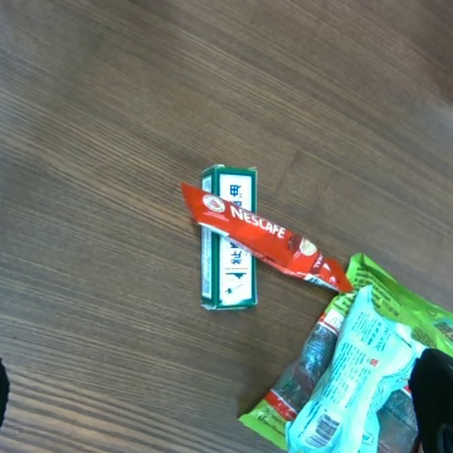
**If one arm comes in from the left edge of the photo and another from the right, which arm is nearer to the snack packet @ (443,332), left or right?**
right

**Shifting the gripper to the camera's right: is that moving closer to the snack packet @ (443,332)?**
yes

